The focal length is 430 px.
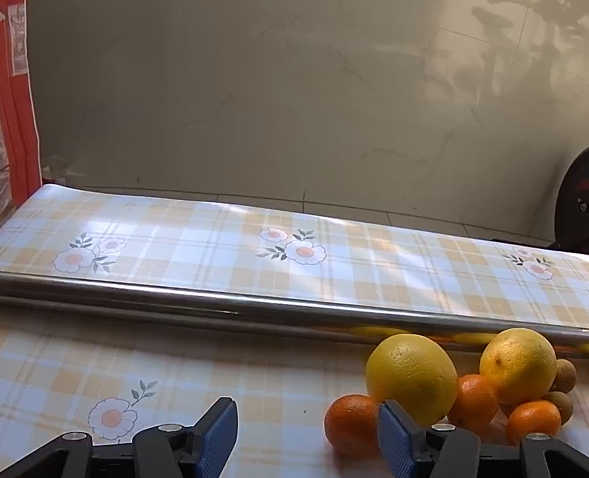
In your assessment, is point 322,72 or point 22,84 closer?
point 22,84

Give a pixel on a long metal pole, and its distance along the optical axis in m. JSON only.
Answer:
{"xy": [255, 310], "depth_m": 0.298}

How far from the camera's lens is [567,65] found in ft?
3.952

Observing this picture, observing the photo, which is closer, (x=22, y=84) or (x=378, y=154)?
(x=22, y=84)

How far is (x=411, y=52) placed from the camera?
1.240 metres

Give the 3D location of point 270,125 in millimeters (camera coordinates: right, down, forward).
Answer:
(-77, -371, 1383)

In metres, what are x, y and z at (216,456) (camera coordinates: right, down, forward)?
(-0.021, 0.056, 0.102)

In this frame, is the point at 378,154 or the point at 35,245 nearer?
the point at 35,245

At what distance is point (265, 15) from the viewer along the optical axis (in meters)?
1.201

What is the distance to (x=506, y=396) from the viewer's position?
0.250 metres

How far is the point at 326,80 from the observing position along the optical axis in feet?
4.280

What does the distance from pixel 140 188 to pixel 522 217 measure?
141.9 centimetres

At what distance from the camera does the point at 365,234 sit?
45.4 centimetres

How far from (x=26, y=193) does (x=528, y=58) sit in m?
1.481

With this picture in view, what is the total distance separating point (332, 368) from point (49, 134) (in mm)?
1496

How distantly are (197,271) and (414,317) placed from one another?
0.184 m

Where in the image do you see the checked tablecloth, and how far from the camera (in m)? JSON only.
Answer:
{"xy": [22, 377], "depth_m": 0.245}

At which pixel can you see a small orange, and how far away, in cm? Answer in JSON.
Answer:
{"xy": [351, 424], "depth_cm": 22.0}

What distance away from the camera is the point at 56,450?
0.257 ft

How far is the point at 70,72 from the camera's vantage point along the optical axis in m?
1.267
